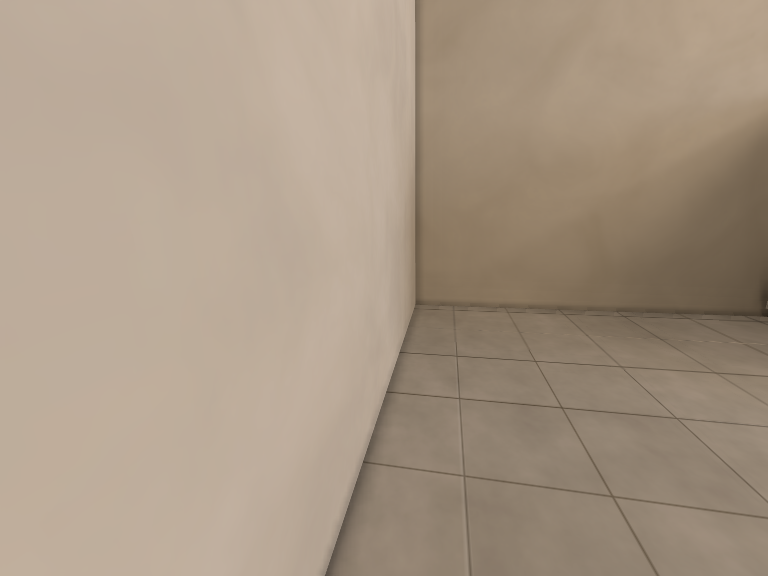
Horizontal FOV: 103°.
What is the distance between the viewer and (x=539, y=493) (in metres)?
0.55

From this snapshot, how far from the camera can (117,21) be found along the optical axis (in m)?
0.15

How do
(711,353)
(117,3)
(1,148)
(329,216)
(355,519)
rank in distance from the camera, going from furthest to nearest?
(711,353) > (355,519) > (329,216) > (117,3) > (1,148)

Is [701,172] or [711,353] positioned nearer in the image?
[711,353]

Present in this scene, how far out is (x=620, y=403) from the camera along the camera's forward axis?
789mm

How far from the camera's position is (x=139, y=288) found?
0.16m

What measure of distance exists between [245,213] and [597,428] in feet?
2.77

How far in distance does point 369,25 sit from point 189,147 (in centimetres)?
59.3

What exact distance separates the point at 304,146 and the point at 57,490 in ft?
1.06

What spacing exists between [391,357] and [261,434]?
68.2 cm

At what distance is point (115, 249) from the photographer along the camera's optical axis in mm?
149

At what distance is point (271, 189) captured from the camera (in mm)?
279

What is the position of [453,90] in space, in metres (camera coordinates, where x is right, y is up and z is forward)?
(0.307, 0.873, 1.365)

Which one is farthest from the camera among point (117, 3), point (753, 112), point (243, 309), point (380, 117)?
point (753, 112)

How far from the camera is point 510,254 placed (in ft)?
4.88

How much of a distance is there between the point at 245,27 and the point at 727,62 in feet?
5.92

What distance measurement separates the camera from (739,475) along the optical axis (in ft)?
1.88

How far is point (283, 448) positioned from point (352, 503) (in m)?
0.32

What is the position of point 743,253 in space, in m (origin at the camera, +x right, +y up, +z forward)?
(1.519, 0.146, 1.304)

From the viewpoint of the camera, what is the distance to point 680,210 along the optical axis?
4.298 feet

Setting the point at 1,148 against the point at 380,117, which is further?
the point at 380,117

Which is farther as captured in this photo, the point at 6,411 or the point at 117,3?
the point at 117,3

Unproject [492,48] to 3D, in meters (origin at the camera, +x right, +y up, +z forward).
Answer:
(0.457, 1.008, 1.299)
